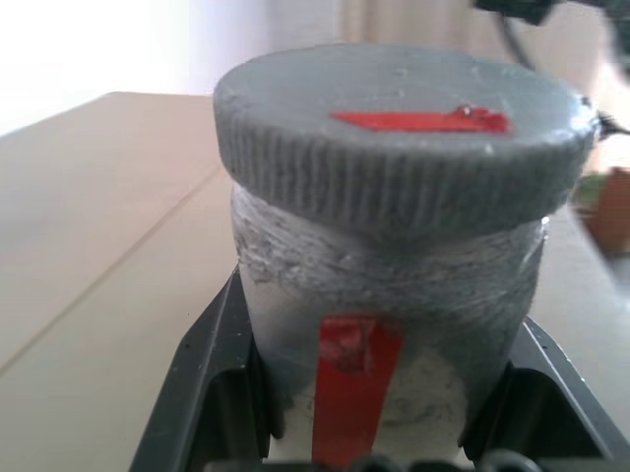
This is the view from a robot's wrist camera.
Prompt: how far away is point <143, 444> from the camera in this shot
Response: 5.4 cm

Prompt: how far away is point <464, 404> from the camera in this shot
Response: 6.1 cm

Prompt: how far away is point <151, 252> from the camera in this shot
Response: 33.1 cm

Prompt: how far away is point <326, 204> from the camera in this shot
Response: 5.3 cm

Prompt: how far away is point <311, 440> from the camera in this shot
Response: 6.4 cm

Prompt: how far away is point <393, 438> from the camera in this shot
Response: 6.1 cm

